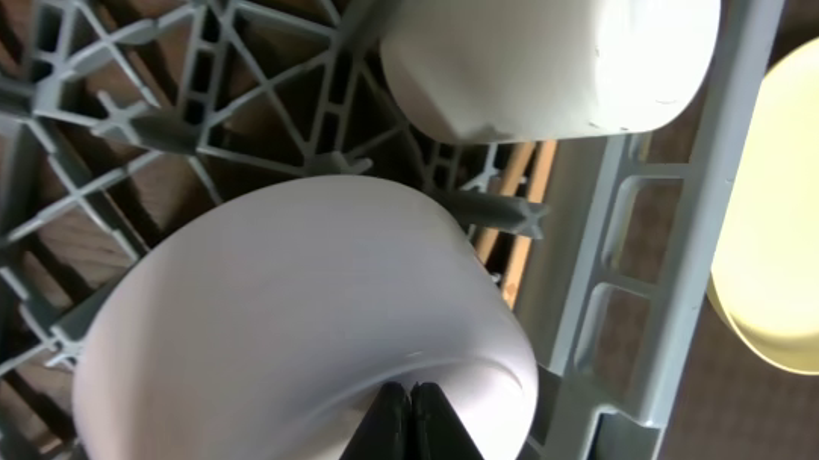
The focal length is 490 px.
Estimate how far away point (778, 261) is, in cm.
28.3
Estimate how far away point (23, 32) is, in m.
0.17
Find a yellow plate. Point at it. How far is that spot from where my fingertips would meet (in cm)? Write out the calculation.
Where the fingertips would meet: at (399, 407), depth ≈ 9.5 cm
Yellow plate: at (797, 292), depth ≈ 29.0 cm
Ahead = object depth - fingertip depth = 29.0 - 9.5 = 19.5 cm
Right of the fingertips ≈ 23.5 cm
Down from the fingertips ≈ 0.2 cm
Straight-line distance = √(ahead² + right² + down²) = √(19.5² + 23.5² + 0.2²) = 30.5 cm
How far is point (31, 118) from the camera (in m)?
0.17
